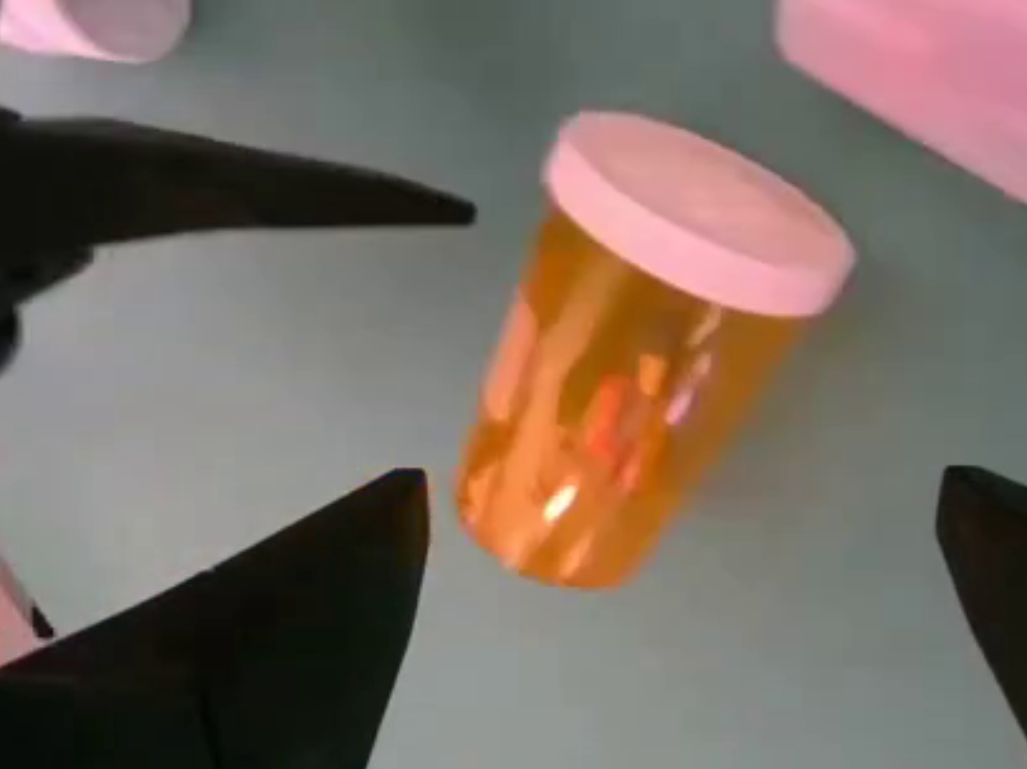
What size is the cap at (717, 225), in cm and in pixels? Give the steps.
Actual size ≈ 4.4 cm
Opposite edges: (557, 146), (840, 287)
Size in the image = sqrt((840 - 557)^2 + (287 - 146)^2) = 316 px
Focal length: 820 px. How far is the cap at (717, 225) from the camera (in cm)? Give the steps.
Depth = focal length * actual size / size in the image = 820 * 4.4 / 316 = 11.4 cm
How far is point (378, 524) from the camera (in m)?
0.087
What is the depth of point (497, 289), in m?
0.172
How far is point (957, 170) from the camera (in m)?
0.122
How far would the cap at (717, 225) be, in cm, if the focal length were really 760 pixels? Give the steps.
Depth = focal length * actual size / size in the image = 760 * 4.4 / 316 = 10.6 cm
